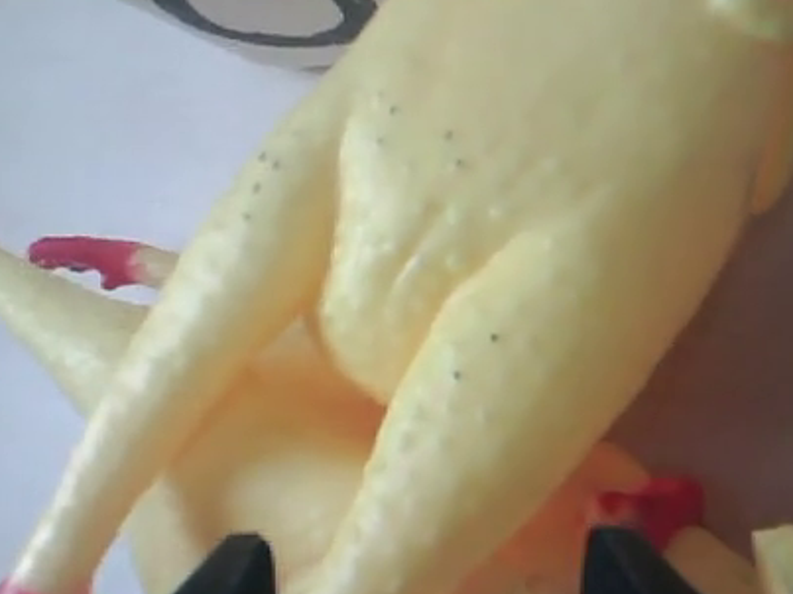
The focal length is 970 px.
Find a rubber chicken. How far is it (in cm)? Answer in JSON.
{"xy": [494, 215], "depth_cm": 15.2}
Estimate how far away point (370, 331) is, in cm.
16.4
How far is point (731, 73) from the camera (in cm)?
15.1
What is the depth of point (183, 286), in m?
0.172
